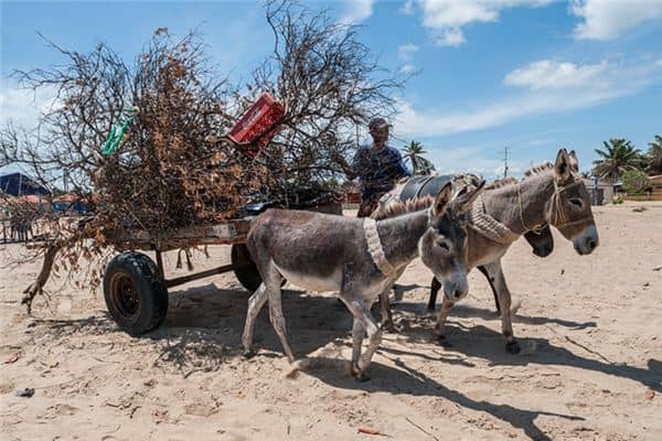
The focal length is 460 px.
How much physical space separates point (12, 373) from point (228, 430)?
98.1 inches

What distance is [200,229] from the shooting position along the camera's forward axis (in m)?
4.82

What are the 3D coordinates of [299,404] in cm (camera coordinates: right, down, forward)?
(-24, 140, 354)

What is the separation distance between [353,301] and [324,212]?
7.67 feet

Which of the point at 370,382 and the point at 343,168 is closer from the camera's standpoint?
the point at 370,382

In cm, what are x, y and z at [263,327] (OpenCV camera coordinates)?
(-78, 123, 530)

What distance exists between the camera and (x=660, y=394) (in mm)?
3576

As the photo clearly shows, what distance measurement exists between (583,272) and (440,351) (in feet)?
15.0

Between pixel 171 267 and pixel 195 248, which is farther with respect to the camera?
pixel 171 267

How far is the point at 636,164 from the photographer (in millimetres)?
54781

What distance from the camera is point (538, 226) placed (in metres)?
4.31

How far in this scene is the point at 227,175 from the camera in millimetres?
4980

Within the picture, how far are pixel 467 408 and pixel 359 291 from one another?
1.16m

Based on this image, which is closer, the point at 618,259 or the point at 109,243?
the point at 109,243

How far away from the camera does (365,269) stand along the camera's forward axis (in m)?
3.65

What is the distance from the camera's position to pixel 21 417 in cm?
342

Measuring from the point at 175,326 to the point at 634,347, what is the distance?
4.92m

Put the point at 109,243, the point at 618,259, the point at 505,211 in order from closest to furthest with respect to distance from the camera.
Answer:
the point at 505,211 < the point at 109,243 < the point at 618,259

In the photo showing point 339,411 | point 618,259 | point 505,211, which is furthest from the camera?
point 618,259

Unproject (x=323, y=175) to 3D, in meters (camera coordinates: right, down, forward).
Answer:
(-0.09, -0.59, 6.12)

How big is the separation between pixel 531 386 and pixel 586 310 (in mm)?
2727

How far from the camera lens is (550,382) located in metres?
3.79

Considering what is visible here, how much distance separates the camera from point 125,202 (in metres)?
4.96
